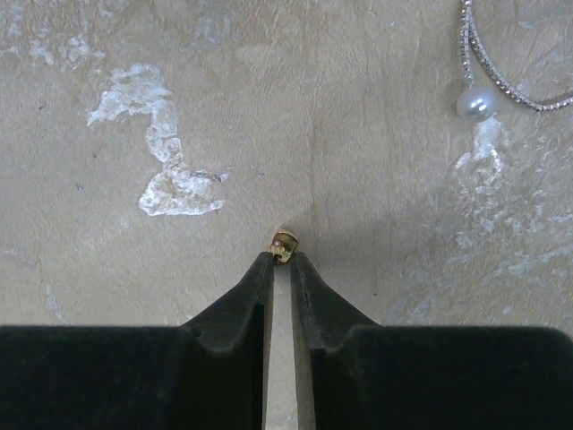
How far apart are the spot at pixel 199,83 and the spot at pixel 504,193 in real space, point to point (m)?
0.12 m
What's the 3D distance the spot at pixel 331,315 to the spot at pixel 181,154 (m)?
0.09 m
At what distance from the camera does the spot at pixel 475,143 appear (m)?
0.13 m
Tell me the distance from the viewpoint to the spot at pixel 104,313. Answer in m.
0.17 m
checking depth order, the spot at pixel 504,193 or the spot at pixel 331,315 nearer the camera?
the spot at pixel 331,315
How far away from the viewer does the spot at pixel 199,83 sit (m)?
0.14 m
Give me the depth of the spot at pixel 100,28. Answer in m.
0.13 m
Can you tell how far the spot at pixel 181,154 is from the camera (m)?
0.14 m
